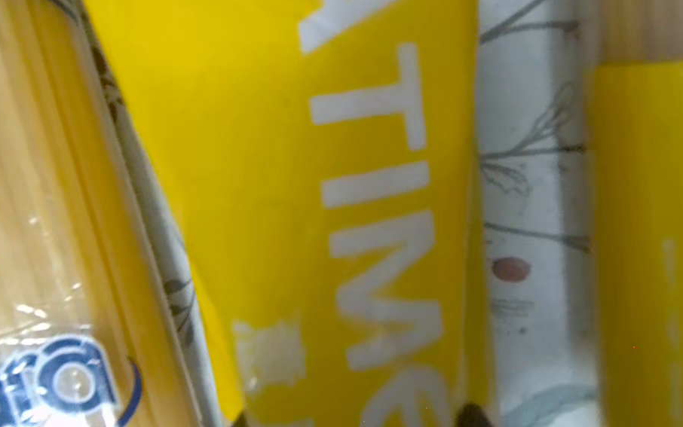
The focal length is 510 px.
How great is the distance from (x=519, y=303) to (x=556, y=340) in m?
0.01

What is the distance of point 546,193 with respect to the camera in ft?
0.35

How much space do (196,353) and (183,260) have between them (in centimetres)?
2.3

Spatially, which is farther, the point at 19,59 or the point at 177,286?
the point at 177,286

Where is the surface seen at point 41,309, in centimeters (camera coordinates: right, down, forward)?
(-6.2, 1.8, 11.1)

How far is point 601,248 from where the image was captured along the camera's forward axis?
0.315ft

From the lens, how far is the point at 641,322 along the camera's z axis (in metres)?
0.09

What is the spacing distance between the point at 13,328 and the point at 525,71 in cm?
11.7

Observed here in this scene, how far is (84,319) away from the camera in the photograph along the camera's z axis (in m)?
0.11

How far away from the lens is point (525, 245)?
0.364ft

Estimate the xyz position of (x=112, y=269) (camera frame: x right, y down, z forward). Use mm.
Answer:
(-49, 11, 114)

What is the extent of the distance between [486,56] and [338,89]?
53 millimetres

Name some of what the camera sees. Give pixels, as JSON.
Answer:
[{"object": "PASTATIME bag", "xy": [332, 56]}]

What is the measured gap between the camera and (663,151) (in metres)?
0.08

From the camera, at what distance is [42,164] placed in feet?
0.34

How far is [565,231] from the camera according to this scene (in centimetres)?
10.9

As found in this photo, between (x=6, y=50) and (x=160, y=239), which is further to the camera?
(x=160, y=239)
